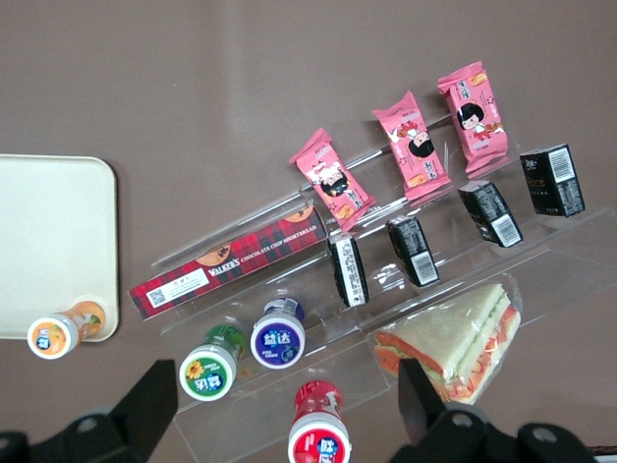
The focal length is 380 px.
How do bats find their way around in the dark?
Many bats use echolocation, making high-pitched calls and listening for the echoes.
Compared with the spot at (143, 204), is the sandwich @ (458, 345) farther from the camera? Return a boolean.
False
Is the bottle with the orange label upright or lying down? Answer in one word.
Lying
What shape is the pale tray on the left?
It looks like a rectangle with rounded corners.
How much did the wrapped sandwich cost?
Can't tell from the photo.
